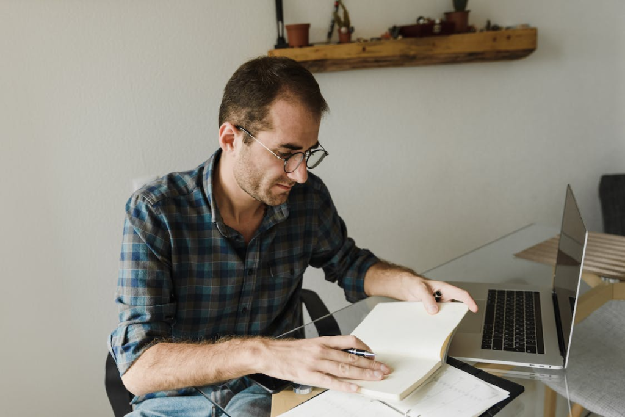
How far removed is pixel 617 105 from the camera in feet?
9.46

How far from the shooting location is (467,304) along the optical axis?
1.24 meters

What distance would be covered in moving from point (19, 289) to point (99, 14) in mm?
899

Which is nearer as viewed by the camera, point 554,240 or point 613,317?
point 613,317

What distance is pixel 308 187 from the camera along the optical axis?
5.17 feet

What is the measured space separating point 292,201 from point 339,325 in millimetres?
384

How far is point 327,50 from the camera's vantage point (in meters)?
1.99

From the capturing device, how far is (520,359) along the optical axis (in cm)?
114

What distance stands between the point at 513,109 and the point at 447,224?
0.66 metres

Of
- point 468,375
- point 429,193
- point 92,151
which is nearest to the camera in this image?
point 468,375

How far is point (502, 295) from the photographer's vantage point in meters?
1.49

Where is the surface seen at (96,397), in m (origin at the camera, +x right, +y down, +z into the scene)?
(-0.77, 0.67, 1.88)

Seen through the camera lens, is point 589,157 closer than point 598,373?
No

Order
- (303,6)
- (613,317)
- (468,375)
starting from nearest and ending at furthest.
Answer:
(468,375), (613,317), (303,6)

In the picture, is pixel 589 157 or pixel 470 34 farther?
pixel 589 157

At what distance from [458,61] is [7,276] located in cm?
194

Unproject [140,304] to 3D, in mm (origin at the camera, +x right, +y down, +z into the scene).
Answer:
(-386, 217, 1184)

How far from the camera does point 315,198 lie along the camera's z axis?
158 cm

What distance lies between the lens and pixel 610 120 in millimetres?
2889

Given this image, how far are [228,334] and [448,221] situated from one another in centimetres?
151

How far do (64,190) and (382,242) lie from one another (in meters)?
1.35

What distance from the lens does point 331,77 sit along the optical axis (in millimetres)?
2123

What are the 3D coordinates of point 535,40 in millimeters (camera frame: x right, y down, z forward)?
(1008, -758, 2379)
